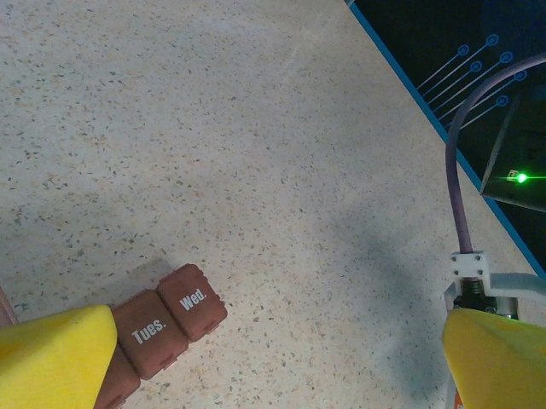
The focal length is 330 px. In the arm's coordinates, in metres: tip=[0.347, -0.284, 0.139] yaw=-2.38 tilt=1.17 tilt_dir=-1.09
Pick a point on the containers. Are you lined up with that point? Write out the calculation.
Containers: pixel (171, 328)
Where the gripper would land if it went straight down: (166, 371)
Gap right in the image ≈ -0.001 m
Gap up in the image ≈ 0.020 m
Image right, in the arm's axes = (cos(yaw), sin(yaw)) = (cos(-2.38), sin(-2.38)) = (-0.724, -0.690)
Image up, in the arm's axes = (-sin(yaw), cos(yaw)) = (0.690, -0.724)
Move = gap right × image right + gap up × image up = -0.001 × (-0.724, -0.690) + 0.020 × (0.690, -0.724) = (0.015, -0.014) m
Target = tip + move = (0.347, -0.284) + (0.015, -0.014) = (0.362, -0.298) m
Length of the move = √(0.015² + (-0.014)²) = 0.021 m
Lined up (within 0.02 m)? 0.021 ≥ 0.02, so no
